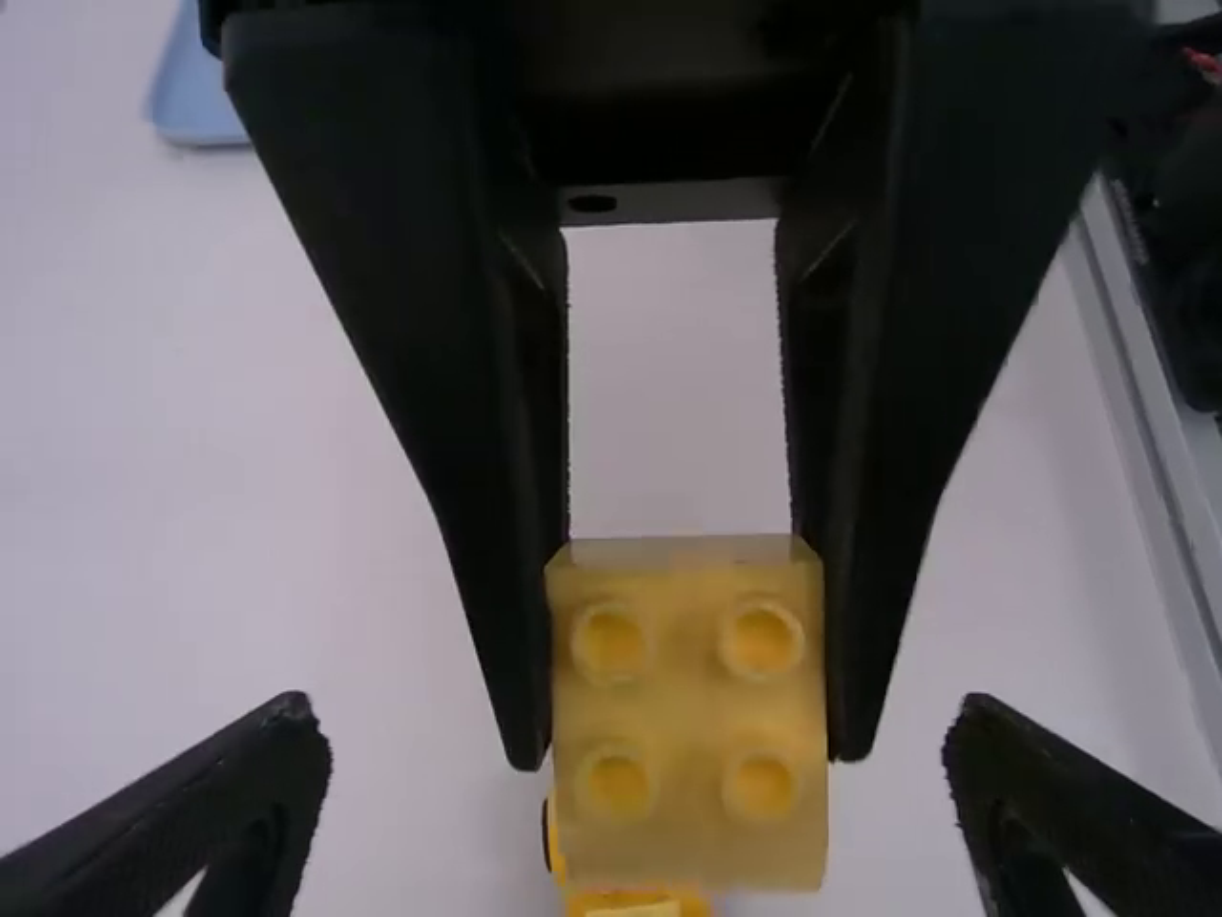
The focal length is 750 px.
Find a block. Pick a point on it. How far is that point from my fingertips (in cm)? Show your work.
Where the fingertips would meet: at (631, 736), depth ≈ 9.5 cm
Block: at (688, 715), depth ≈ 8.3 cm
Ahead = object depth - fingertip depth = 8.3 - 9.5 = -1.2 cm
Right of the fingertips ≈ 0.6 cm
Down from the fingertips ≈ -0.6 cm
Total distance = sqrt(ahead^2 + right^2 + down^2) = sqrt((-1.2)^2 + 0.6^2 + (-0.6)^2) = 1.5 cm
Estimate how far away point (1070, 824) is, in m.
0.070
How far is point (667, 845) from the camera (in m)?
0.087
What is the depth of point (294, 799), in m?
0.088
